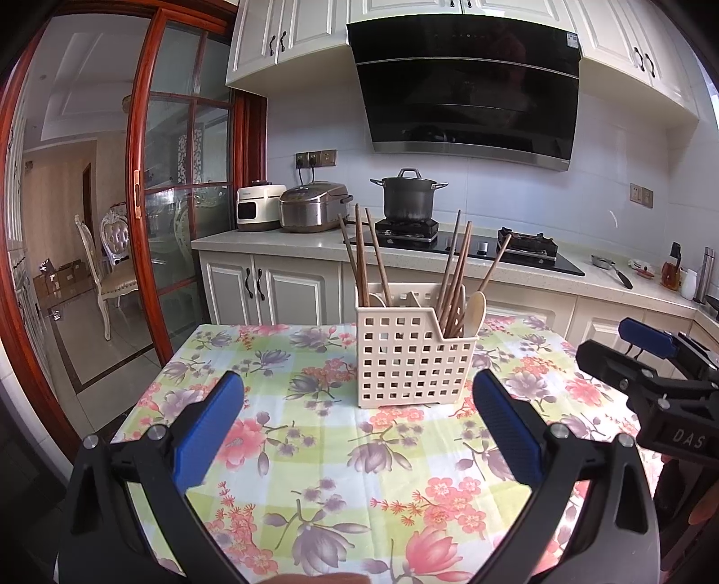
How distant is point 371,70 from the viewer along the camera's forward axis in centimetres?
85.0

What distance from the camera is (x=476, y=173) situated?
1.106m

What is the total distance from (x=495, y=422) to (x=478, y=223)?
1276mm

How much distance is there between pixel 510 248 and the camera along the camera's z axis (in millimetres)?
854

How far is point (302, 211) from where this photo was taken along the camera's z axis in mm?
1100

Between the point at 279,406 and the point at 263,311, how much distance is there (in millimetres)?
812

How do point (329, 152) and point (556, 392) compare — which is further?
point (329, 152)

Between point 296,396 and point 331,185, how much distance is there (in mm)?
1006

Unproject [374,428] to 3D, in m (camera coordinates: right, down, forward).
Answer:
(0.020, 0.163, 0.313)

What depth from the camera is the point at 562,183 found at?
94.1cm

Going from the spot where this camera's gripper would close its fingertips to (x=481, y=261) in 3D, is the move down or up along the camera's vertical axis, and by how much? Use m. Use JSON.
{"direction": "up", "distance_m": 0.131}

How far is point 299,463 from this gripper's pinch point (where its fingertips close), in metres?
0.206

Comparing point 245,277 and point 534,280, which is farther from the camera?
point 245,277

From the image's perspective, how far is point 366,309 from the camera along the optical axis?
0.289 metres

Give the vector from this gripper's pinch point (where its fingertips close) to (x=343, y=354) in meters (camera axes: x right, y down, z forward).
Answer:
(-0.025, 0.066, 0.339)

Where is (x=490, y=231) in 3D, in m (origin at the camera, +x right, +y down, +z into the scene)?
(0.613, -0.297, 1.153)

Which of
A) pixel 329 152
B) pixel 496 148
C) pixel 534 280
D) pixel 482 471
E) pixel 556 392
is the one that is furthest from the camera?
pixel 329 152

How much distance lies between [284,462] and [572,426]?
1.253 feet

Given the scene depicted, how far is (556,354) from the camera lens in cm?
44.2

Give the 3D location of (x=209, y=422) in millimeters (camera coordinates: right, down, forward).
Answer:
(-48, 41, 74)

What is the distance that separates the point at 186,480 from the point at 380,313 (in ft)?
0.826

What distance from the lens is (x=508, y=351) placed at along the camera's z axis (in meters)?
0.466

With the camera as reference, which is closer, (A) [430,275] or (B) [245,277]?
(A) [430,275]

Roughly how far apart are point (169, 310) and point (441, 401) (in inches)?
55.38

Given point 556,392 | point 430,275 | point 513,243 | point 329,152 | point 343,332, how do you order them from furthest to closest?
point 329,152
point 513,243
point 430,275
point 343,332
point 556,392

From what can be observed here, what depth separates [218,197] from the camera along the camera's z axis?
1414 millimetres

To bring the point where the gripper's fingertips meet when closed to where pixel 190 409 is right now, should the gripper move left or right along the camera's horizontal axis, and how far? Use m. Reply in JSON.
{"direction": "left", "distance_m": 0.054}
